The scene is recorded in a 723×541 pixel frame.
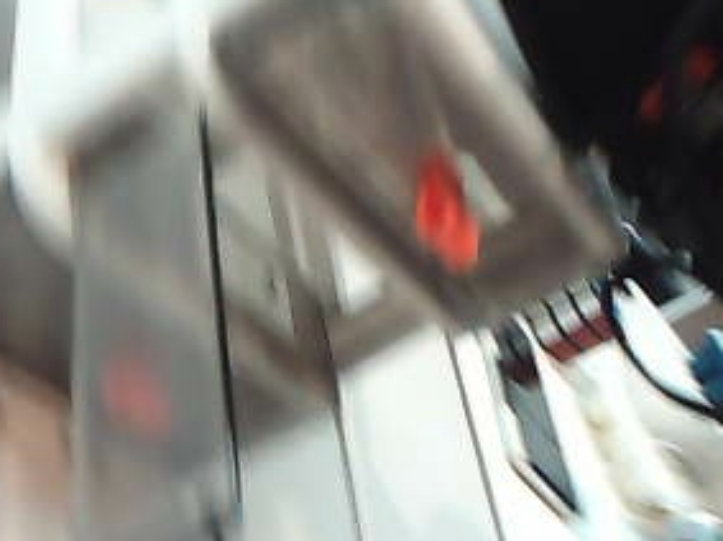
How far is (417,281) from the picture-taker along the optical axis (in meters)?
0.30

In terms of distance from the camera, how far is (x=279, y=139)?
0.27 m

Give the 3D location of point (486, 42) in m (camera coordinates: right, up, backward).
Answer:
(0.029, 0.052, -0.263)

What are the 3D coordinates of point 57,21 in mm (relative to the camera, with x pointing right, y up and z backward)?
(-80, 66, -312)

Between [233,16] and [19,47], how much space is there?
0.09 meters

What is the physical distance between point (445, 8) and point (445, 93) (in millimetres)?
21

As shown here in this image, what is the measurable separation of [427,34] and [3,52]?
14.8 centimetres

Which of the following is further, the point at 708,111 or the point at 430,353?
the point at 430,353

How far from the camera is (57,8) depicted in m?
0.32

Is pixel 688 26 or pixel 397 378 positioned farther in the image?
pixel 397 378

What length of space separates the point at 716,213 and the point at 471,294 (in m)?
0.07

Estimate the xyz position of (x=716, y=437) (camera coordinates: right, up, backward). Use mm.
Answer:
(262, -124, -846)

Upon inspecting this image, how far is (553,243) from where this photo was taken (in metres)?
0.30

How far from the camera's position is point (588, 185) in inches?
11.47

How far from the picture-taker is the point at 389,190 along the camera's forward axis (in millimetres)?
284

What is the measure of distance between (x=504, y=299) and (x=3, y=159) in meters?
0.13

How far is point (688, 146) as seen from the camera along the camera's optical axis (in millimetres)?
281

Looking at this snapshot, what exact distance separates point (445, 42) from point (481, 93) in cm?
1.5

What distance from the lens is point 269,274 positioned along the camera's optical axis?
0.32 metres

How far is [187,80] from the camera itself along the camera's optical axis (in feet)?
0.87

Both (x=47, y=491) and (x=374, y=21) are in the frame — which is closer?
(x=374, y=21)
